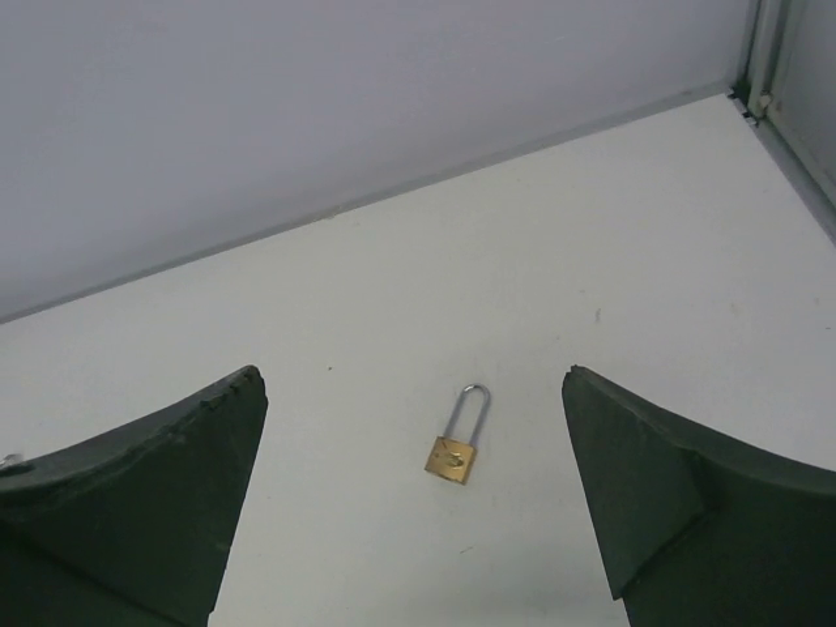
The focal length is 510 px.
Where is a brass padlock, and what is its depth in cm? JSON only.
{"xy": [451, 456], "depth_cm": 35.3}
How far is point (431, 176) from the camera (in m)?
0.544
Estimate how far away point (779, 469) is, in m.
0.076
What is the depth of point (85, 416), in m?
0.528
